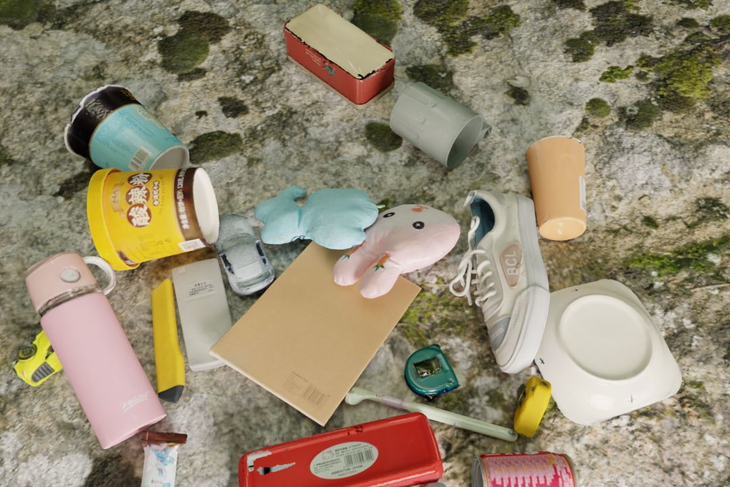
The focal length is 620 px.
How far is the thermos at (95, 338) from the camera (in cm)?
64.1
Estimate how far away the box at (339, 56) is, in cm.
92.7
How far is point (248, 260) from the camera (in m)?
0.737
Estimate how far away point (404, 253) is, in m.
0.717
